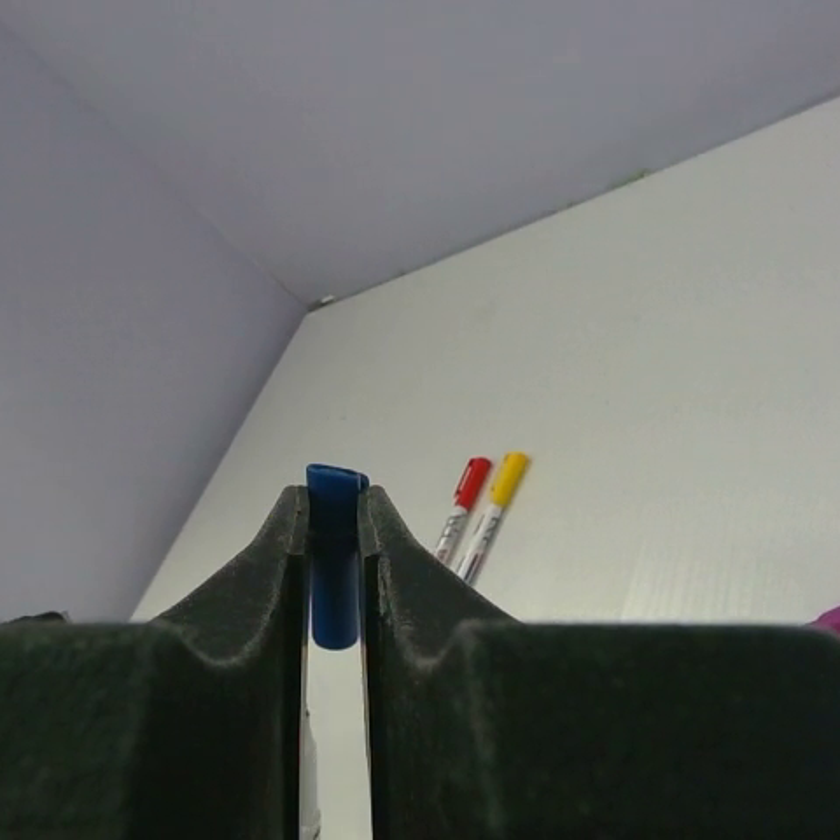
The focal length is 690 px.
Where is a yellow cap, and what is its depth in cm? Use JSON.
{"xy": [501, 490], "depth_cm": 45.6}
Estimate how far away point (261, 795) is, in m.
0.070
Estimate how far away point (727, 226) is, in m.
0.465
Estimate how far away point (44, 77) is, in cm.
81.4
